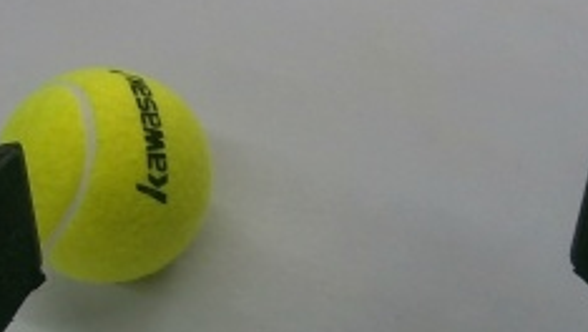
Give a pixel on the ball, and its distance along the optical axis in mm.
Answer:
(109, 174), 143 mm

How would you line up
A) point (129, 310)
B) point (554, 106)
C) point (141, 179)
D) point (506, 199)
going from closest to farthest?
point (141, 179) < point (129, 310) < point (506, 199) < point (554, 106)

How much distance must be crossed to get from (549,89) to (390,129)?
8.4 cm

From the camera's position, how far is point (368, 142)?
234 mm

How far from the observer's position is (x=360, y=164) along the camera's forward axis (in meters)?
0.225

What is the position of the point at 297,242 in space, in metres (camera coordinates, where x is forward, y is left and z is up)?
(0.198, -0.001, -0.028)

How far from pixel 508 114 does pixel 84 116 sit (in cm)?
18.5

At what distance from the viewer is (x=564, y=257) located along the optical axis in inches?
7.87

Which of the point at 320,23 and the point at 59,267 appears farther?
the point at 320,23

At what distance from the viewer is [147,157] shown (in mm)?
148

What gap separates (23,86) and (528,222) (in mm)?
226

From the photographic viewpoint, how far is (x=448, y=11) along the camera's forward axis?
30.4 cm

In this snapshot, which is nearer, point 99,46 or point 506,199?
point 506,199

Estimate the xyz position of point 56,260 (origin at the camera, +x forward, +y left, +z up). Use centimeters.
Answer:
(15.1, 6.8, -2.7)

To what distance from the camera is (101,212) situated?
14.3 cm

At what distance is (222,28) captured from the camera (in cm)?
28.5

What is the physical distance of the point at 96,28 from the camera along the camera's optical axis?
11.11 inches

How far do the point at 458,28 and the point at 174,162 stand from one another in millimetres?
198
